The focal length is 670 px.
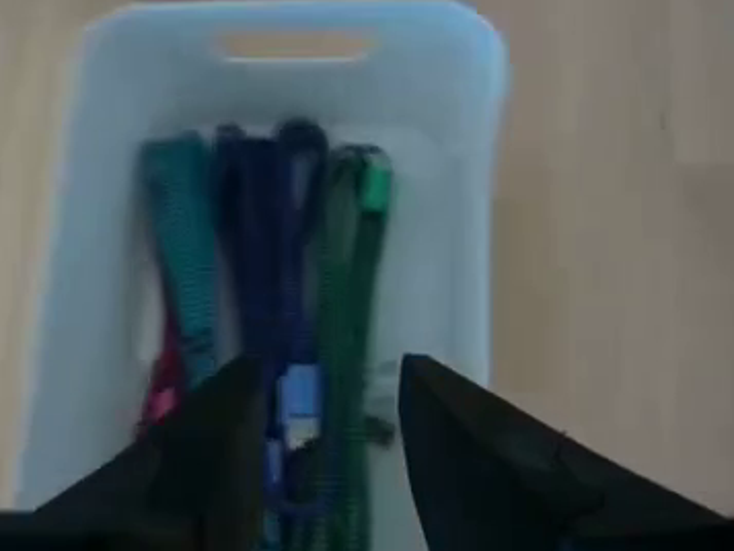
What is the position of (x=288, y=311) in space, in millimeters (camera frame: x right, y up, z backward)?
(-28, -13, -236)

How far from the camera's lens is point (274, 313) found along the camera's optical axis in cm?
23.7

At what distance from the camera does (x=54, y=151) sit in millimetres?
287

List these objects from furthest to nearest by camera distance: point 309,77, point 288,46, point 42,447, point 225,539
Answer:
1. point 288,46
2. point 309,77
3. point 42,447
4. point 225,539

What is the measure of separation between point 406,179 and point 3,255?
0.587ft

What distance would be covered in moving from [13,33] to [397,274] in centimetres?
21.7

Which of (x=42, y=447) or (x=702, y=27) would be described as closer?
(x=42, y=447)

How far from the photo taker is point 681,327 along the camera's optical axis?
27.0cm

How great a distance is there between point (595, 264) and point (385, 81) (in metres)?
0.11

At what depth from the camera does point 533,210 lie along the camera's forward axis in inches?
11.04

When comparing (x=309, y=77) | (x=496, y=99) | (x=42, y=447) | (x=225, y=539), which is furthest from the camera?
(x=309, y=77)

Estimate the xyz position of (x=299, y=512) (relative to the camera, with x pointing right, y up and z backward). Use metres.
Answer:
(-0.021, -0.073, -0.204)

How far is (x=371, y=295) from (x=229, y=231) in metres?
0.06

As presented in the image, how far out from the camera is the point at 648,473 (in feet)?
0.85

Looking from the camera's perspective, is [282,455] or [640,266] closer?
[282,455]

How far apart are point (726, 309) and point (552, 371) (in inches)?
2.78

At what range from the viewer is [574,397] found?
0.26 metres

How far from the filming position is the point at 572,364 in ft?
0.88

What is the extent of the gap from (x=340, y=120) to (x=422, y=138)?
3.7 cm

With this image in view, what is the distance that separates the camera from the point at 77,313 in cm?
21.8

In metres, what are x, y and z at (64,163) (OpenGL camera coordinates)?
(-0.098, 0.036, -0.205)

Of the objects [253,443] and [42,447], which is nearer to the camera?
[253,443]

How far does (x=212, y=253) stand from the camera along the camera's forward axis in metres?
0.25
